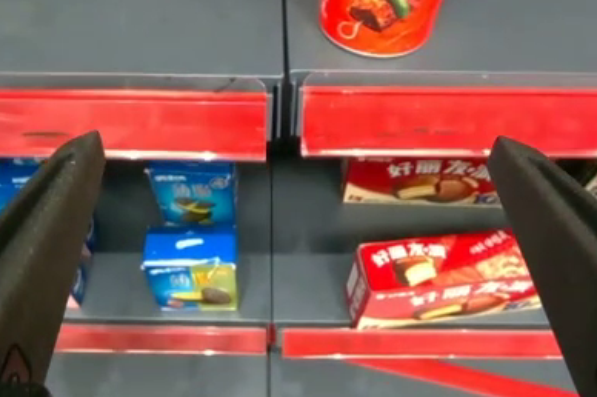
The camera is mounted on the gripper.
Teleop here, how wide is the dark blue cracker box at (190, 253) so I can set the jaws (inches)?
3.5 in
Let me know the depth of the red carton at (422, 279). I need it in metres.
0.510 m
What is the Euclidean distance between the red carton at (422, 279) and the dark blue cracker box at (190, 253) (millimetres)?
236 mm
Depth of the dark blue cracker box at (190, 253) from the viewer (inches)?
19.4 in
